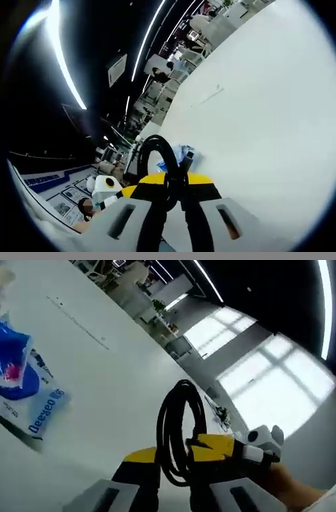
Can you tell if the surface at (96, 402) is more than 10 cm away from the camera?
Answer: Yes.
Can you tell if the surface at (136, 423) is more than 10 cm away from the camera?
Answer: Yes.
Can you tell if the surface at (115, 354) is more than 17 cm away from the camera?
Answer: Yes.
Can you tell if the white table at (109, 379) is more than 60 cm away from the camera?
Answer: No.
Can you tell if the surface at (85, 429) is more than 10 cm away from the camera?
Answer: Yes.
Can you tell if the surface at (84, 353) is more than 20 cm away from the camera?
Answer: Yes.
